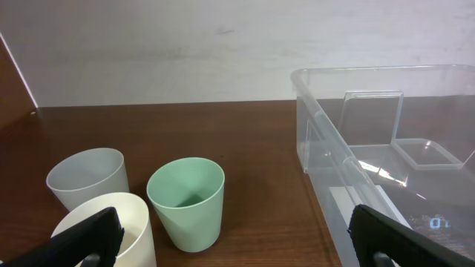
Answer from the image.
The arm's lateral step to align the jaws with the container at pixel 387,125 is twenty-six centimetres to the right.
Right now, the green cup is twenty-one centimetres from the gripper tips.
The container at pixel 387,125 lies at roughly forty-one centimetres from the camera.
